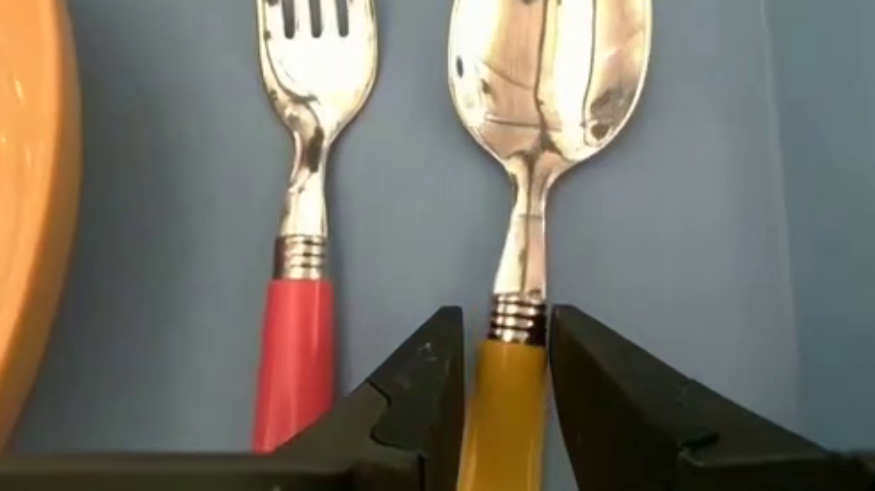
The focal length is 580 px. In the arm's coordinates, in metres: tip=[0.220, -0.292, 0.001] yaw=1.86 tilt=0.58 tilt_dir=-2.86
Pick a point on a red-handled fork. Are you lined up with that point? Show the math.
Red-handled fork: pixel (310, 91)
Where the gripper would land: (506, 339)
Gap right in the picture: about -0.042 m
Gap up in the picture: about 0.055 m
Picture right, in the arm's axes = (cos(yaw), sin(yaw)) = (cos(1.86), sin(1.86)) = (-0.285, 0.958)
Picture up, in the arm's axes = (-sin(yaw), cos(yaw)) = (-0.958, -0.285)
Move = gap right * picture right + gap up * picture up = -0.042 * (-0.285, 0.958) + 0.055 * (-0.958, -0.285) = (-0.041, -0.056) m
Target = tip + move = (0.220, -0.292) + (-0.041, -0.056) = (0.179, -0.348) m
Distance to move = sqrt((-0.041)^2 + (-0.056)^2) = 0.069 m
Lined up (within 0.02 m)? 0.069 >= 0.02, so no
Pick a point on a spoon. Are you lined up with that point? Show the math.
Spoon: pixel (546, 38)
Where the gripper would land: (506, 339)
Gap right in the picture: about 0.010 m
Gap up in the picture: about 0.061 m
Picture right, in the arm's axes = (cos(yaw), sin(yaw)) = (cos(1.86), sin(1.86)) = (-0.285, 0.958)
Picture up, in the arm's axes = (-sin(yaw), cos(yaw)) = (-0.958, -0.285)
Move = gap right * picture right + gap up * picture up = 0.010 * (-0.285, 0.958) + 0.061 * (-0.958, -0.285) = (-0.061, -0.008) m
Target = tip + move = (0.220, -0.292) + (-0.061, -0.008) = (0.159, -0.300) m
Distance to move = sqrt((-0.061)^2 + (-0.008)^2) = 0.062 m
Lined up (within 0.02 m)? 0.062 >= 0.02, so no
